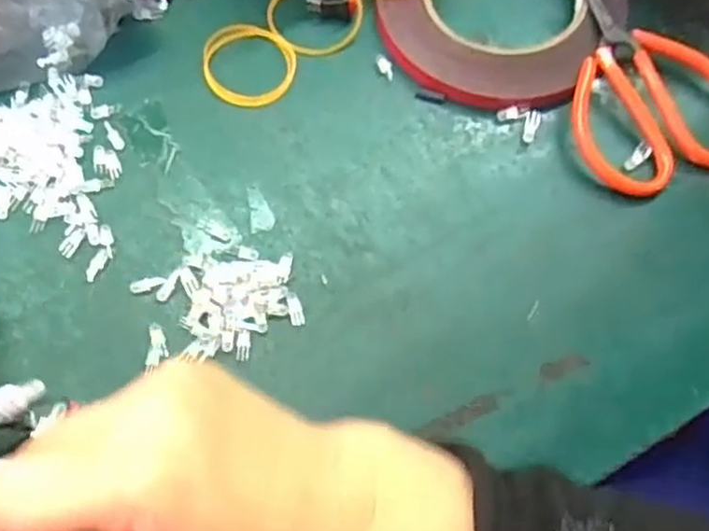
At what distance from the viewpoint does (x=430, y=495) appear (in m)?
0.238

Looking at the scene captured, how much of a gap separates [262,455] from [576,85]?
254 millimetres

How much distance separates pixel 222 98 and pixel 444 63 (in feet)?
0.364

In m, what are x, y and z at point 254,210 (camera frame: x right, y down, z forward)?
(-0.047, -0.026, 0.342)

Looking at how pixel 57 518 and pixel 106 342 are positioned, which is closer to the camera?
pixel 57 518

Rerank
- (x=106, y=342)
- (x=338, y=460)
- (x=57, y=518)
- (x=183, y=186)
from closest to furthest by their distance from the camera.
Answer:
(x=57, y=518) < (x=338, y=460) < (x=106, y=342) < (x=183, y=186)

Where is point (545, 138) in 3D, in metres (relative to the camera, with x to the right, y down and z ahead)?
(0.090, -0.060, 0.376)

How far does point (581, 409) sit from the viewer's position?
12.66 inches

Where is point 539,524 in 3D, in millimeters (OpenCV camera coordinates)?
(58, 84, 244)

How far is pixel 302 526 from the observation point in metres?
0.214

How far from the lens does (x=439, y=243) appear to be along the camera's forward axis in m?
0.349

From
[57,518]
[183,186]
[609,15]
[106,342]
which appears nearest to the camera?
[57,518]

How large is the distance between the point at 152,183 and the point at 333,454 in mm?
170

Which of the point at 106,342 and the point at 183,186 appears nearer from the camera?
the point at 106,342

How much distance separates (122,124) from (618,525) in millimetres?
271

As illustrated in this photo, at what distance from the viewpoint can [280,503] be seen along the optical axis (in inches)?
8.27

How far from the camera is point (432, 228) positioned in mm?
351

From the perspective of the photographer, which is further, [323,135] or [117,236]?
[323,135]

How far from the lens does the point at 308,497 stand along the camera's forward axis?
219 mm

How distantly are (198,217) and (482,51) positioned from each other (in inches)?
6.42

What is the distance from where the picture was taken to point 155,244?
0.326 m

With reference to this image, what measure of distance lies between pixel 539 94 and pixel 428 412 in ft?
0.554

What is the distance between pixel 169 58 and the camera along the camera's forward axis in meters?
0.371
